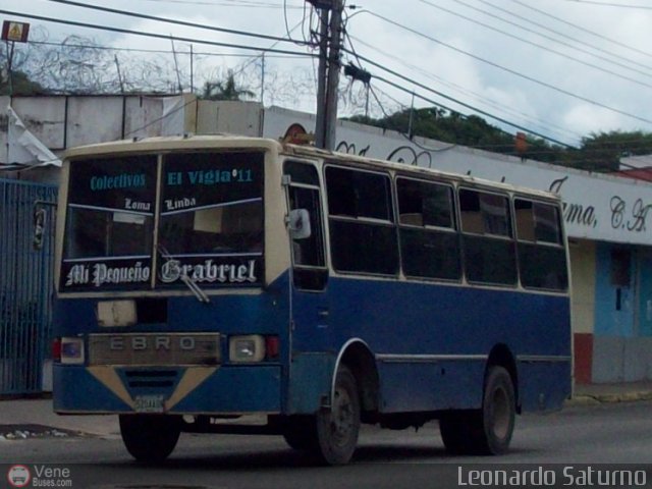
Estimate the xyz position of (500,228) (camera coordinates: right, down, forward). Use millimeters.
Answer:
(2127, -192, 16297)

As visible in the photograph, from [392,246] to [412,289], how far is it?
59cm

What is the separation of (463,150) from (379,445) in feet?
35.9

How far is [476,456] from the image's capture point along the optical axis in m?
15.7

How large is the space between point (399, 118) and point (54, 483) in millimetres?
20994

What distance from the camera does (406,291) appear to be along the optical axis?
14.3m

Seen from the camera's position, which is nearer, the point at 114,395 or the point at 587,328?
the point at 114,395

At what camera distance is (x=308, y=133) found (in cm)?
2322

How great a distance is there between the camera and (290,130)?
74.6 ft

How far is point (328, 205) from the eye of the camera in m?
13.2

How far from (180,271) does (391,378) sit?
2.75 metres

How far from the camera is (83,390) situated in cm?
1268

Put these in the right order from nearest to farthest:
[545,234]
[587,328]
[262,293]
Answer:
[262,293]
[545,234]
[587,328]

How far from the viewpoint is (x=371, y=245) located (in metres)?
13.8

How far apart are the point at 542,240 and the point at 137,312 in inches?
257

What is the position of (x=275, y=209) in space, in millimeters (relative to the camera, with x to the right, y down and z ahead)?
(-466, -325, 12367)

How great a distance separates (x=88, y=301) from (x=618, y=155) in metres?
57.1

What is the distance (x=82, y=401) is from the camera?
1266 cm

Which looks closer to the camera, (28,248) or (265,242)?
(265,242)

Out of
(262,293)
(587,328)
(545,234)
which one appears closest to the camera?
(262,293)

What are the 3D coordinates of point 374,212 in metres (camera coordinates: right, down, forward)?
(0.50, -0.33, 13.95)

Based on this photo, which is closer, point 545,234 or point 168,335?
point 168,335

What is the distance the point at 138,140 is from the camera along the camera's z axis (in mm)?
13055
